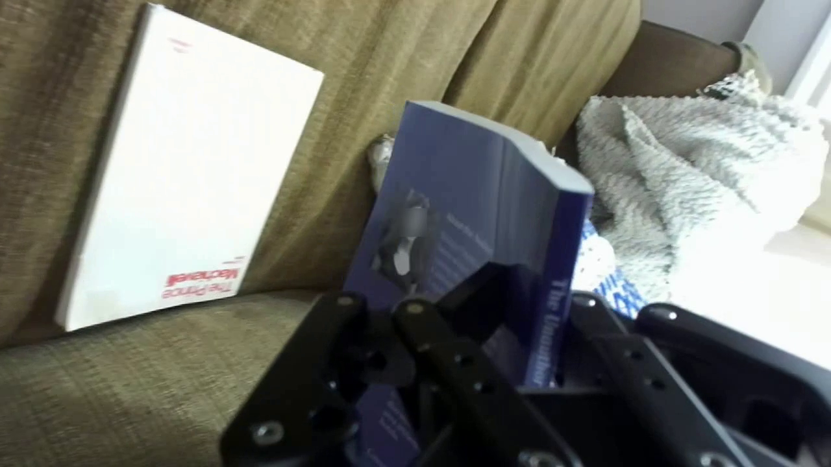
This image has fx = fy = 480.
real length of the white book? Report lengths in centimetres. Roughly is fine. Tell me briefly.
19 cm end to end.
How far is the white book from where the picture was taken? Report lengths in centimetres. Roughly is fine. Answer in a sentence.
The depth is 28 cm.
